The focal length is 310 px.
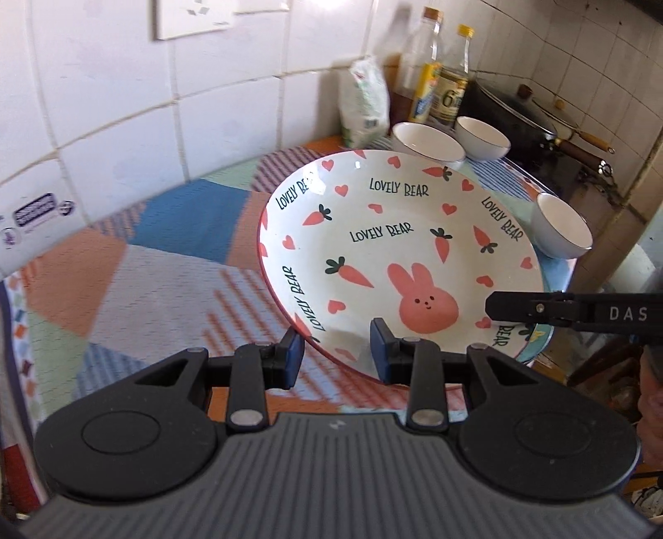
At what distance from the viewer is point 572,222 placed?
1.326 feet

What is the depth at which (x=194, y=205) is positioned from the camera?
35.4 cm

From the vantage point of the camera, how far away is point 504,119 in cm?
58.9

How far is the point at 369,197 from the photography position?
22.3cm

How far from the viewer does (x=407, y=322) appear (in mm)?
169

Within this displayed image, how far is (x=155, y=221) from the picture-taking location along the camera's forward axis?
328 mm

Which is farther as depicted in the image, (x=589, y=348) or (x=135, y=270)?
(x=589, y=348)

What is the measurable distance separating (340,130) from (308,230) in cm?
38.9

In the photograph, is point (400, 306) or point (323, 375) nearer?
point (400, 306)

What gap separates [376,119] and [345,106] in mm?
54

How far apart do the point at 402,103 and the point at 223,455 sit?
571mm

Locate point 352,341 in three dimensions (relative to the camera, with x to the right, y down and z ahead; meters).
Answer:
(0.008, 0.042, 0.149)

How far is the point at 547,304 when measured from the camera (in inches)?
5.19

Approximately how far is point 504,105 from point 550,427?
0.726 m

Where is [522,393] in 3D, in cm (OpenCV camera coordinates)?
(4.7, 3.5, 6.3)

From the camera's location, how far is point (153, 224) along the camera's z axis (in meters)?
0.326

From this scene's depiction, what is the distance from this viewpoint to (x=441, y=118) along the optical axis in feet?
1.942

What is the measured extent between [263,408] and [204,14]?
14.13 inches

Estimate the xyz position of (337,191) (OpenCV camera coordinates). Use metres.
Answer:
(0.001, -0.046, 0.216)

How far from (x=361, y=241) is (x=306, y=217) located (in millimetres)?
38

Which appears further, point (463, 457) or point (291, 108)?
point (291, 108)

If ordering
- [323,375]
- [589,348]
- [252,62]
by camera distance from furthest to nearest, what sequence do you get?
[589,348]
[252,62]
[323,375]

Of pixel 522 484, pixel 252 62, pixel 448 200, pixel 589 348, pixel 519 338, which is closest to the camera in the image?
pixel 522 484
